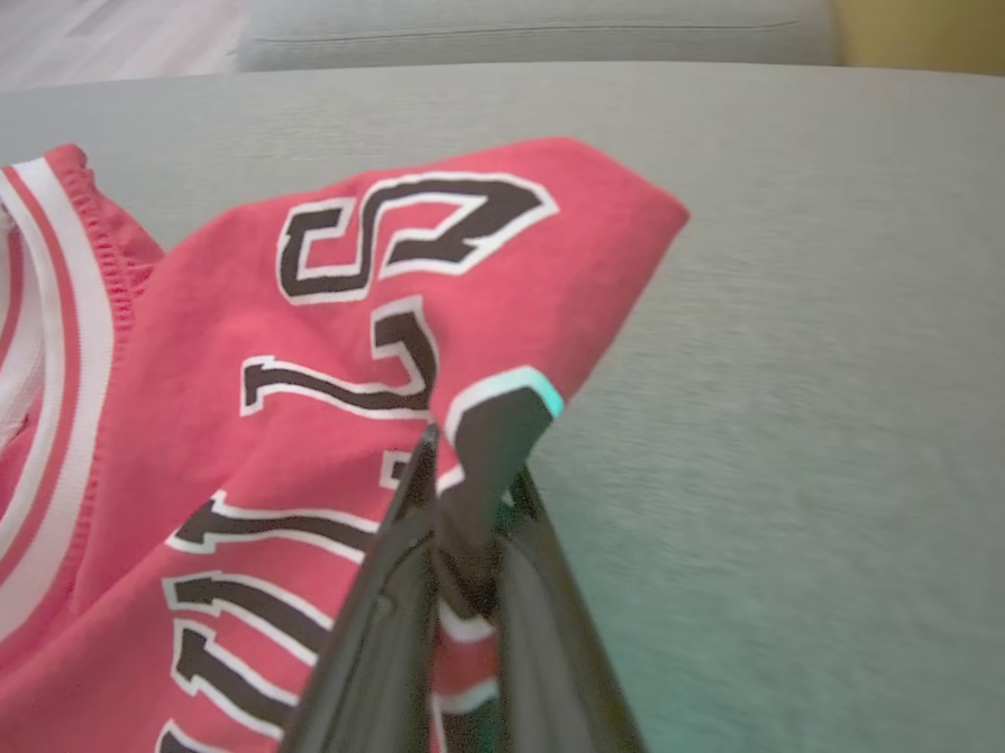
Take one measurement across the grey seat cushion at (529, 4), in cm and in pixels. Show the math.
Real size ≈ 54.2 cm
Endpoints: (254, 8), (825, 1)
Size in the image = sqrt((825 - 254)^2 + (8 - 1)^2) = 571 px
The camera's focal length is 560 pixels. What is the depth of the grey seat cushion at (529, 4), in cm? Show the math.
Distance = focal length * real size / size in the image = 560 * 54.2 / 571 = 53.2 cm
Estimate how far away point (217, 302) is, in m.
0.16
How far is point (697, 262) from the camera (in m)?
0.23
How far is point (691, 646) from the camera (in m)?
0.15
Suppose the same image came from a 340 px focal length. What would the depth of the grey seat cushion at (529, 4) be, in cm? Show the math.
Distance = focal length * real size / size in the image = 340 * 54.2 / 571 = 32.3 cm
